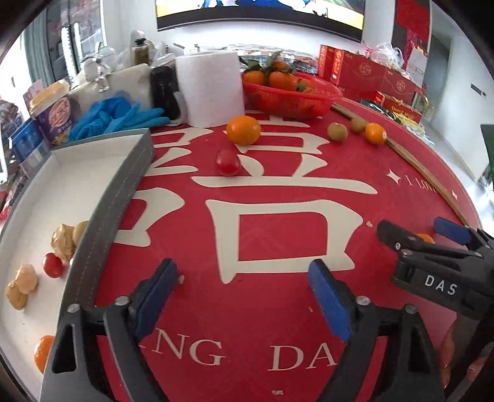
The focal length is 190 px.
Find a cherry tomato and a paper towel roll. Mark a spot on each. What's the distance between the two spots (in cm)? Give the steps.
Cherry tomato: pixel (228, 165), depth ≈ 15.9 cm
Paper towel roll: pixel (210, 80), depth ≈ 17.9 cm
Gap in the image plane ≈ 11.5 cm
Depth gap = 17.9 - 15.9 = 2.0 cm
Straight-line distance = √(gap in the image plane² + depth gap²) = √(11.5² + 2.0²) = 11.7 cm
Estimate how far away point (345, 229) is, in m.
0.137
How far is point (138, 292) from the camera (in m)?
0.074
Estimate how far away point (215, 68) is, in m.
0.169
